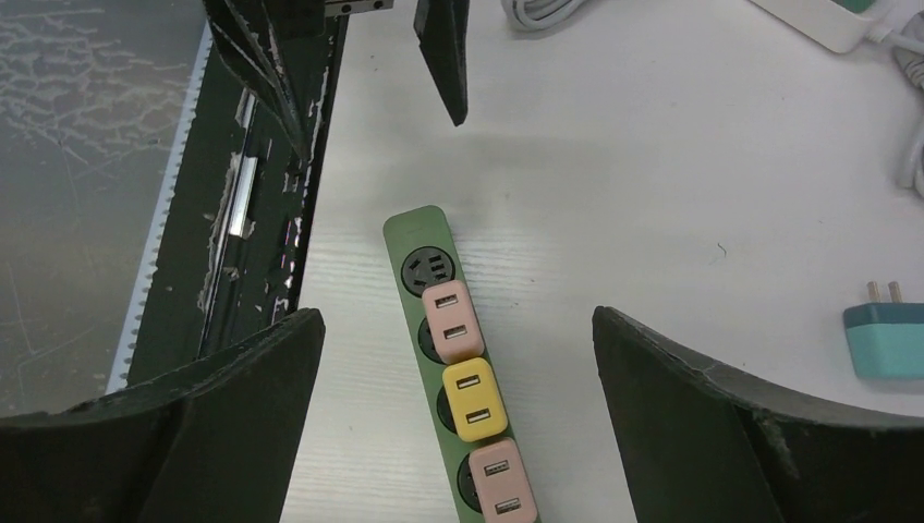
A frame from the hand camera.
Input: depth from camera for the pink USB plug at pixel (x=447, y=300)
(in centimeters) Return JSON.
Output: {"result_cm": 26.5}
Input: How far is the yellow plug at pixel (x=473, y=394) beyond where the jaws currently end, along the gripper axis in centimeters? Return JSON.
Output: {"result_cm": 2.1}
Input: Measure the sideways offset of the teal plug at pixel (x=884, y=326) from the jaws. (in centimeters) Return JSON. Positive means right.
Output: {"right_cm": 26.0}
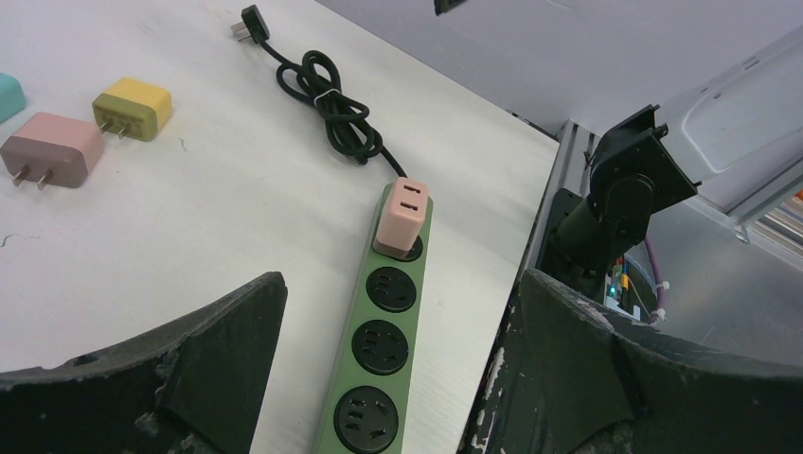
Input: depth from camera for the green power strip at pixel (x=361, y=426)
(in centimeters) Return JSON.
Output: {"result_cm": 22.2}
Input: How far is the pink plug at pixel (x=402, y=218) beyond where the jaws currently end, along the gripper axis in centimeters? Return JSON.
Output: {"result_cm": 9.9}
Input: Measure the sideways offset of the green power strip from the jaws. (in centimeters) Return JSON. Count right as positive.
Output: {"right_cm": -2.4}
